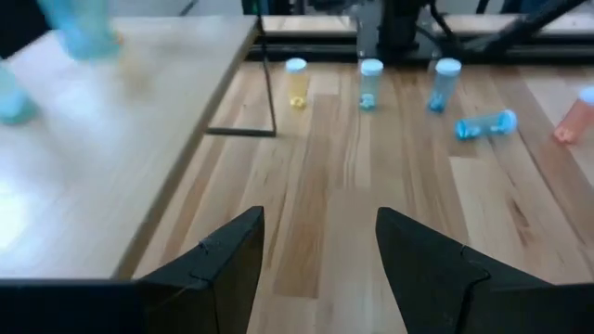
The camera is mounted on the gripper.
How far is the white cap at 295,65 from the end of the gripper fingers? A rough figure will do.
0.31 metres
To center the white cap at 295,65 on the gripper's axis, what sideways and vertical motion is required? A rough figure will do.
0.02 metres to the left and 0.05 metres up
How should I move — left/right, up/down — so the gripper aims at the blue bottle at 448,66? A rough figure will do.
0.17 metres to the right and 0.05 metres up
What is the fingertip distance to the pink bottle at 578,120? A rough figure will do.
0.37 metres
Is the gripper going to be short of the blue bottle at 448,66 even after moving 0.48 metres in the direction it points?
no
